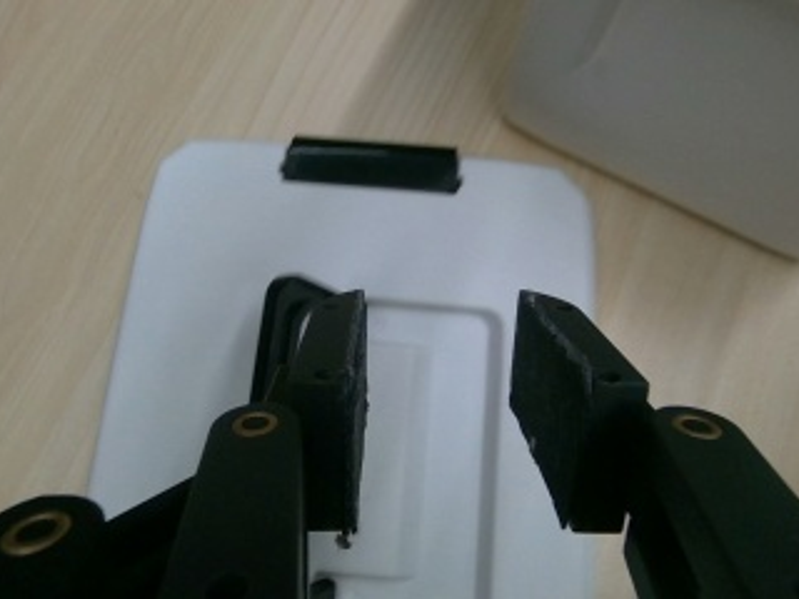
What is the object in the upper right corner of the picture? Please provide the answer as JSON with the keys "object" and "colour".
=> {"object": "smooth item with a rounded corner, partly in view", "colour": "grey"}
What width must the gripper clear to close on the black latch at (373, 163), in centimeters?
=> About 1.7 cm, judging by the image.
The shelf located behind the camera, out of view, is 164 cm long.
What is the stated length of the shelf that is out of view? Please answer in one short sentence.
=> The shelf is stated to be 164 cm long.
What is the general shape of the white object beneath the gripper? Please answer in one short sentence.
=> It is broadly rectangular, with its visible corners cut or rounded.
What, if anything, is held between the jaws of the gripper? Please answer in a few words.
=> Nothing; the jaws are open.
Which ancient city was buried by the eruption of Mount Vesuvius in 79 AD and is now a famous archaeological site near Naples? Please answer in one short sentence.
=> The ancient city was Pompeii.
